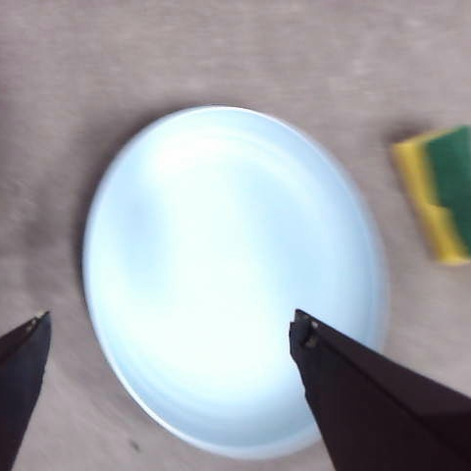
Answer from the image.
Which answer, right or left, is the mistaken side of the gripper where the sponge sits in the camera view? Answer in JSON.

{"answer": "left"}

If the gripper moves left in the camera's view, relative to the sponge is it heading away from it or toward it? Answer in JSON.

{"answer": "away from it"}

